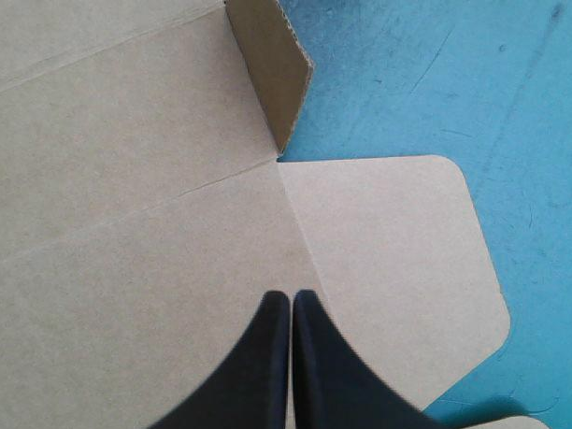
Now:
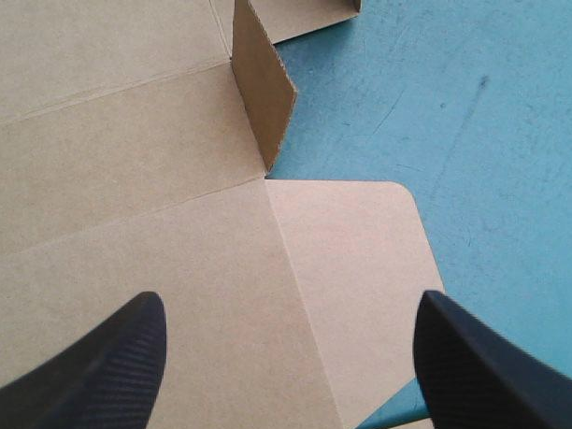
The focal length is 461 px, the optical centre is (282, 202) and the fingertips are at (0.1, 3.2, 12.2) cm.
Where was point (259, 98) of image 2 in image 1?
[264, 63]
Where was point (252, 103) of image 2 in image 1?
[256, 67]
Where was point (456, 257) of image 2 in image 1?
[513, 241]
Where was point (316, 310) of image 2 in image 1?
[345, 313]
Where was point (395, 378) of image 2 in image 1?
[438, 382]
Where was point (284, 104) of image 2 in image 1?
[296, 77]
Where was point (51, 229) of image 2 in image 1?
[30, 234]
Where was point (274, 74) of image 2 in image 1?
[280, 37]
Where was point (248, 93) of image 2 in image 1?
[249, 54]
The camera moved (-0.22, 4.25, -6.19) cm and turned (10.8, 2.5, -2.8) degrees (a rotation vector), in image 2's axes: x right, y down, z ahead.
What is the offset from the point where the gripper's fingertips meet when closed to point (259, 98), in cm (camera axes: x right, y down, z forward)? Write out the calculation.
In image 1: (264, 63)
Lens distortion: small
With the camera's turn undone = (264, 63) rotated by (-10.8, -2.5, 2.8) degrees = (249, 152)
Disparity in y = 152 - 98 = 54 px
Pixels from centre = 152 - 202 = -50 px
Depth = (focal length * move down - pixels from centre * move ahead) / disparity = (461 * 4.25 - (-50) * (-6.19)) / 54 = (1959.25 - 309.5) / 54 = 1649.75 / 54 = 30.6 cm
Right of the camera = (x - centre x) * depth / focal length = (259 - 282) * 30.6 / 461 = -1.5 cm
Down from the camera = (y - centre y) * depth / focal length = (98 - 202) * 30.6 / 461 = -6.9 cm
From the fingertips = (right, down, depth) - fingertips = (-1.5, -6.9, 30.6) - (0.1, 3.2, 12.2) = (-1.6, -10.1, 18.4) cm
Between the fingers? no
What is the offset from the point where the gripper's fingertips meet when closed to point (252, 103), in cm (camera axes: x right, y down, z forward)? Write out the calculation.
In image 1: (256, 67)
Lens distortion: small
With the camera's turn undone = (256, 67) rotated by (-10.8, -2.5, 2.8) degrees = (241, 156)
Disparity in y = 156 - 103 = 53 px
Pixels from centre = 156 - 202 = -46 px
Depth = (focal length * move down - pixels from centre * move ahead) / disparity = (461 * 4.25 - (-46) * (-6.19)) / 53 = (1959.25 - 284.74) / 53 = 1674.51 / 53 = 31.6 cm
Right of the camera = (x - centre x) * depth / focal length = (252 - 282) * 31.6 / 461 = -2.1 cm
Down from the camera = (y - centre y) * depth / focal length = (103 - 202) * 31.6 / 461 = -6.8 cm
From the fingertips = (right, down, depth) - fingertips = (-2.1, -6.8, 31.6) - (0.1, 3.2, 12.2) = (-2.2, -10.0, 19.4) cm
Between the fingers? no
